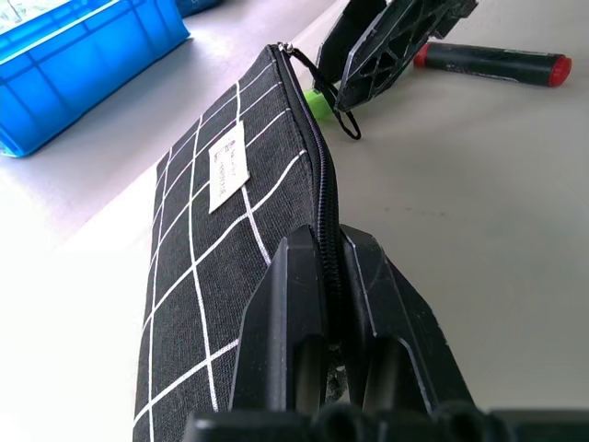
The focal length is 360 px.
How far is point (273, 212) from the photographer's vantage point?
126 millimetres

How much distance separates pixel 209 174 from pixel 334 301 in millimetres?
126

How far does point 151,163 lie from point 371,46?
7.77 inches

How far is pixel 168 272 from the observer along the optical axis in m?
0.169

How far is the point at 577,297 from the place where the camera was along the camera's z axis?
0.447ft

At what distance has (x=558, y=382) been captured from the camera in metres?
0.120

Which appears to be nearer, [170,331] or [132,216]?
[170,331]

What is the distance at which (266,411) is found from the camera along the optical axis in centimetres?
5.4

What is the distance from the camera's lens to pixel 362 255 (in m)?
0.075

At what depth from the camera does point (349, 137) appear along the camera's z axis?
0.791 ft

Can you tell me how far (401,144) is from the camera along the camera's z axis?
223 millimetres

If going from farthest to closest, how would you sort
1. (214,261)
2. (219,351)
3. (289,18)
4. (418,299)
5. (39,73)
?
(289,18)
(39,73)
(214,261)
(219,351)
(418,299)

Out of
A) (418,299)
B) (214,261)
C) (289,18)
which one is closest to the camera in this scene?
(418,299)

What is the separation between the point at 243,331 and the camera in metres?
0.065

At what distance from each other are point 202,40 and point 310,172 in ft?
1.505

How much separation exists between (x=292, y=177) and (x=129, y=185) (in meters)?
0.203

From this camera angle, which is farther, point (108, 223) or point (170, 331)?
point (108, 223)

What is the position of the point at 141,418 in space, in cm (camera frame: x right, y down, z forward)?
(-6.0, 7.7, 14.0)

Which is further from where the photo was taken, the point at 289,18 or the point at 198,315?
the point at 289,18

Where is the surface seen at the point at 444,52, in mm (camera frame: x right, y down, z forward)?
(107, -123, 255)

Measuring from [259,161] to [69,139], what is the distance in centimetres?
33.2

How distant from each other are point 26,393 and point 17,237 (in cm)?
14.6

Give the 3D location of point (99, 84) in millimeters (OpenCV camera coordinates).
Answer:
(-231, -165, 420)
